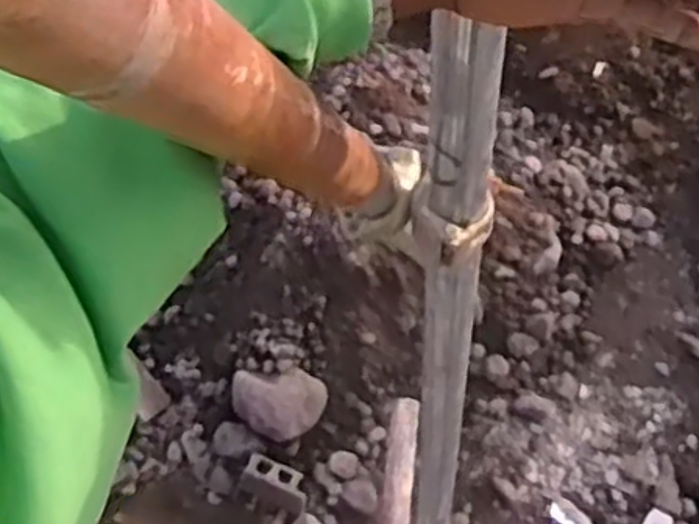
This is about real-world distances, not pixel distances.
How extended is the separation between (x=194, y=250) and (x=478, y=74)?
0.267m

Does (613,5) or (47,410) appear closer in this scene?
(47,410)

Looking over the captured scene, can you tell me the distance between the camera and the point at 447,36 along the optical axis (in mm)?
620

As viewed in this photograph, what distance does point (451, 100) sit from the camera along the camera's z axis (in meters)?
0.666

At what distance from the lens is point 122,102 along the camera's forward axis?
27.1 cm

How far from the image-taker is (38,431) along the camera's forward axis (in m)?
0.381

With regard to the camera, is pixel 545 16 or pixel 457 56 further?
pixel 457 56

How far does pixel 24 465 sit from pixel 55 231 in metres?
0.092

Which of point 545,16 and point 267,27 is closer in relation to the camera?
point 267,27

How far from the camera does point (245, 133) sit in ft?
1.188

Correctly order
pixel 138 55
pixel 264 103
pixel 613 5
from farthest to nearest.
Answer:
pixel 613 5 → pixel 264 103 → pixel 138 55

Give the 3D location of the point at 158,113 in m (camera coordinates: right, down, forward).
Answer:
(-0.057, -0.045, 0.294)

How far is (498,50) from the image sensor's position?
2.020 ft

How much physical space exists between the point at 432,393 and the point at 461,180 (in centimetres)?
44.1

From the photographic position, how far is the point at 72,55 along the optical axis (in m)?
0.228

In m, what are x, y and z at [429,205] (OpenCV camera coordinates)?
(0.064, -0.046, 0.775)

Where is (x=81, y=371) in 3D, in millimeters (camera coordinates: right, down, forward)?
(-106, 43, 398)

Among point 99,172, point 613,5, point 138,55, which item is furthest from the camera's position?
point 613,5

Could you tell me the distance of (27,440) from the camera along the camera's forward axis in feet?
1.238

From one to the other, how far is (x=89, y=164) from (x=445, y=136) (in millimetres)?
351

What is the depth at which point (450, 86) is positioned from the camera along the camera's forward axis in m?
0.655

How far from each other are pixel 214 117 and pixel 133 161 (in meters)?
0.098

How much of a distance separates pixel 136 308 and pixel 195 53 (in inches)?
7.23
